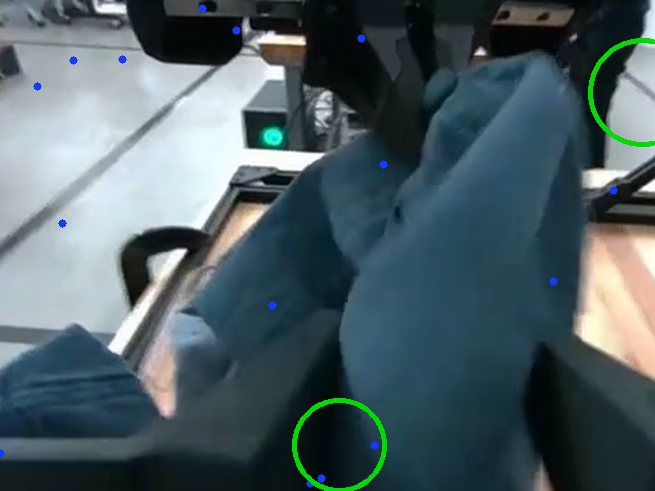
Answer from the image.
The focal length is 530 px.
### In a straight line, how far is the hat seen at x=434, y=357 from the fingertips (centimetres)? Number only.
2.1

